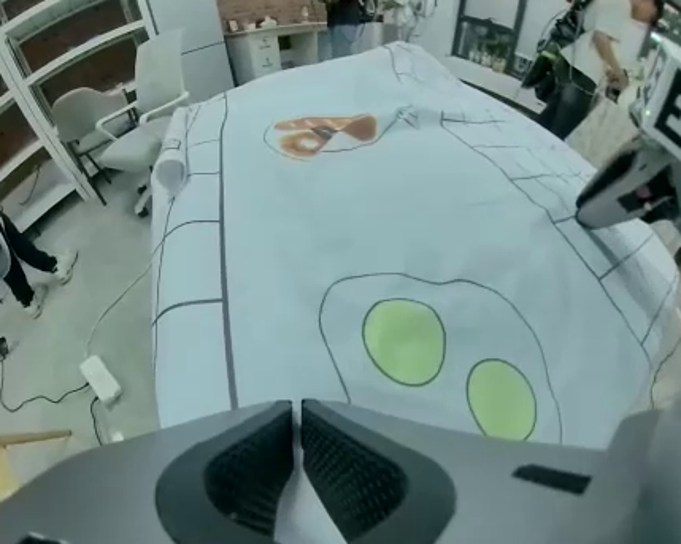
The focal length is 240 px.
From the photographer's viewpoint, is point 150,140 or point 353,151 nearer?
point 353,151

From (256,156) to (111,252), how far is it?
1.289 m

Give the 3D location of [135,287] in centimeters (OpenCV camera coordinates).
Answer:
(-88.7, 5.9, 81.1)

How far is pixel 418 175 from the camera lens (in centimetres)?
22.1

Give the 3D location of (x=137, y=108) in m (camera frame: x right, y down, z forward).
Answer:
(-1.112, -0.987, 0.926)

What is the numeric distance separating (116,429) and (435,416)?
3.234 feet

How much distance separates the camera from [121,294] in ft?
2.570

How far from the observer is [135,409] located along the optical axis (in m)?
0.544

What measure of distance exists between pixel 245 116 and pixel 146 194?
121.8 cm

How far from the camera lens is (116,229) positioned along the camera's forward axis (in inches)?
39.67

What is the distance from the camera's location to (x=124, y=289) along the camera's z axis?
800 mm

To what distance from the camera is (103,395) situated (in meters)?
0.505

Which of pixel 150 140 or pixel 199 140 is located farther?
pixel 150 140

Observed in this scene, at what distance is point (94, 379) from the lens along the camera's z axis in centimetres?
52.5

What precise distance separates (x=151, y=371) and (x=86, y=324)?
47.3 centimetres

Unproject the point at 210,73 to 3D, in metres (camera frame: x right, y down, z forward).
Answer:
(-0.985, -1.675, 1.473)

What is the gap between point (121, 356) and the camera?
636 mm

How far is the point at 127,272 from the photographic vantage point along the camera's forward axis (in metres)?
0.852

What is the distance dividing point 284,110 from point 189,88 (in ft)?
6.651

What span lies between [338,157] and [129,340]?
39.05 inches
